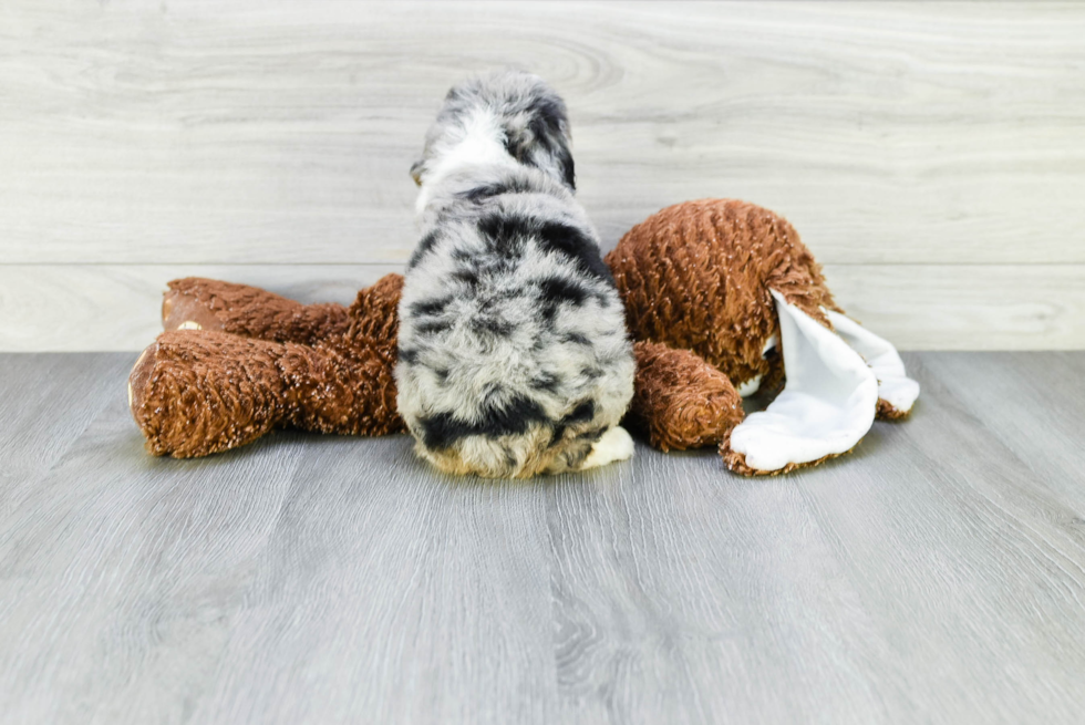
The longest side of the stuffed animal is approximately 460 millimeters.
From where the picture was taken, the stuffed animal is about 823 millimeters away.
